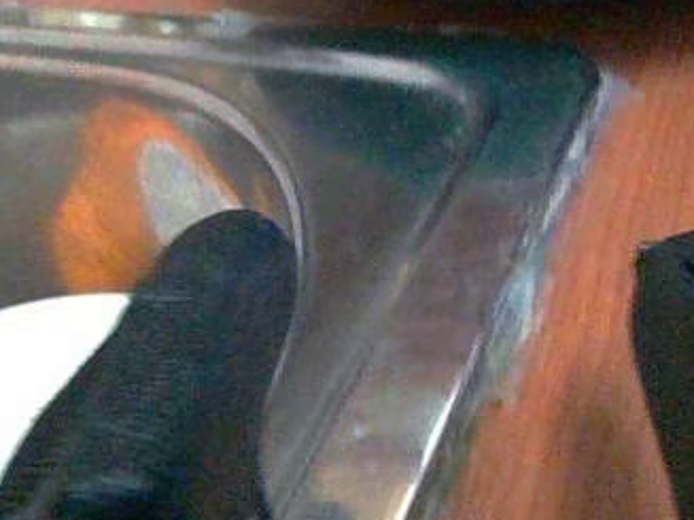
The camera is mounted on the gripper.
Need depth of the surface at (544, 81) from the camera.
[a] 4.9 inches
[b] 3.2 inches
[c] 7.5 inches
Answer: c
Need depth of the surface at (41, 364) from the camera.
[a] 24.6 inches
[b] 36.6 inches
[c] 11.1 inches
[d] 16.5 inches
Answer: c
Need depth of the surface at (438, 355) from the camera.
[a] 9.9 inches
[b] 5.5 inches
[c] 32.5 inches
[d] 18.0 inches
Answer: b
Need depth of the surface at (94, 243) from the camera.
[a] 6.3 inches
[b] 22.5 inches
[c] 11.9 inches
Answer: c
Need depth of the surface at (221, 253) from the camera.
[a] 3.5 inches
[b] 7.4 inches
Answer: a
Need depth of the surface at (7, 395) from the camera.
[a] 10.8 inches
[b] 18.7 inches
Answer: a
